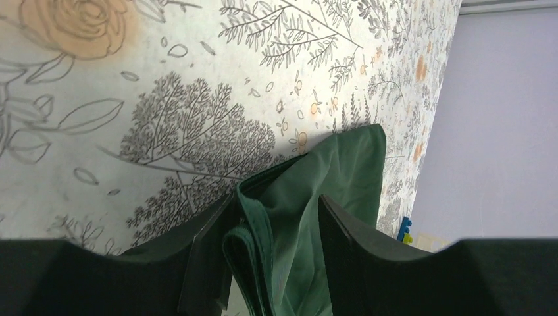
> fingertips to the cloth @ (x=341, y=172), forward component along the tool axis only? (Unit: inches)
2.5 inches
> Exercise: find the lateral displacement from the fingertips to the cloth @ (x=341, y=172). (Unit: inches)
Right by 2.1 inches
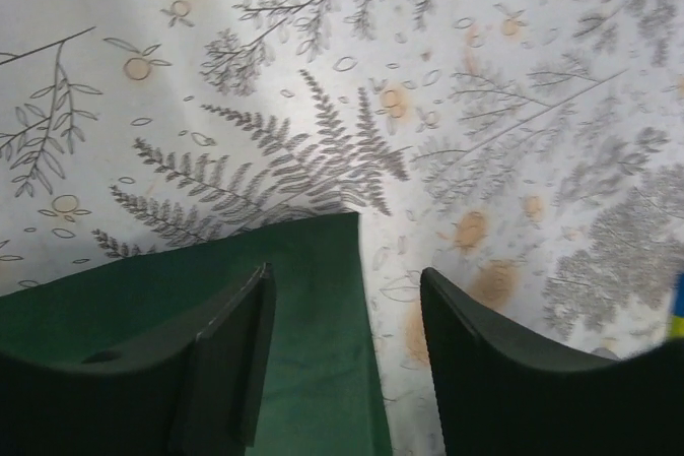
> fingertips to the cloth @ (x=527, y=110), forward component along the tool axis only? (Unit: inches)
4.5 inches
> Exercise: find the lateral displacement from the fingertips to the cloth @ (x=527, y=110). (Unit: inches)
Right by 3.9 inches
